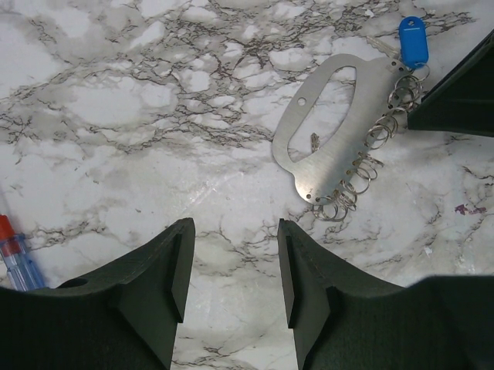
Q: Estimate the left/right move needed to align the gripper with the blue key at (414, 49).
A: Right: 0.154 meters
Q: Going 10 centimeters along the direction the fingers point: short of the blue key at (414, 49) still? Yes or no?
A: Yes
